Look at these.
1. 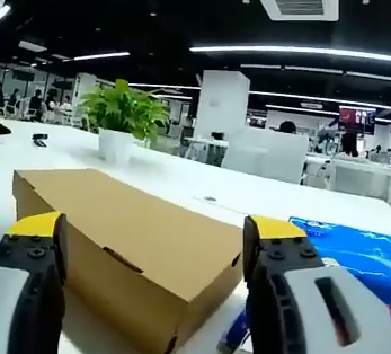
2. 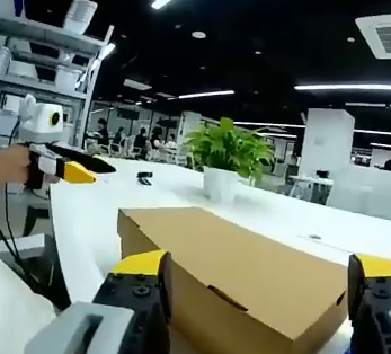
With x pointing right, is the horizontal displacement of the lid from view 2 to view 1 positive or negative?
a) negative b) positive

a

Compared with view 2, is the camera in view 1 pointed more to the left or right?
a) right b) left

a

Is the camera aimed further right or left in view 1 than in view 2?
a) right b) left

a

